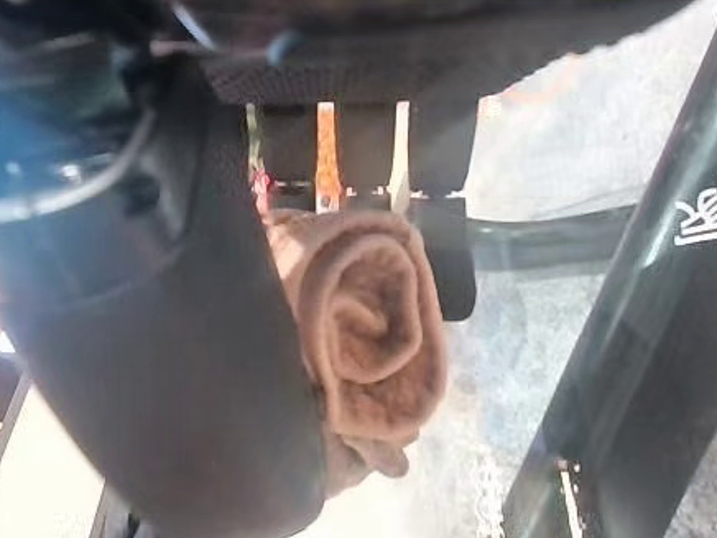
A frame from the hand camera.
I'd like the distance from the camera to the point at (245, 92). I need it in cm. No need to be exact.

6

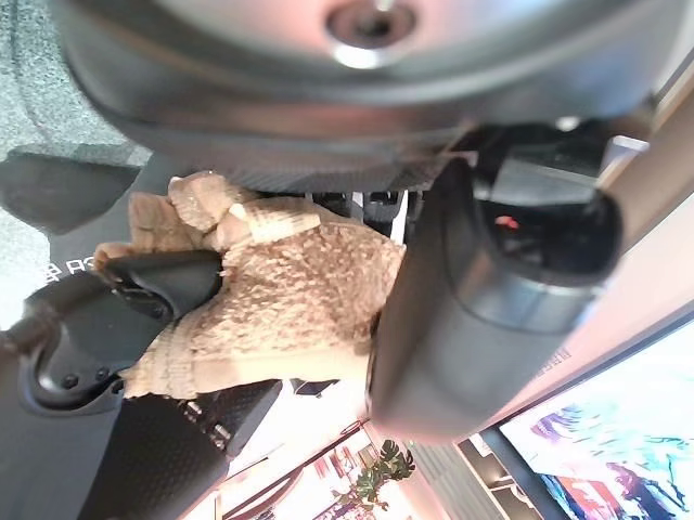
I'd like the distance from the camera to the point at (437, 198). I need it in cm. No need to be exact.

7

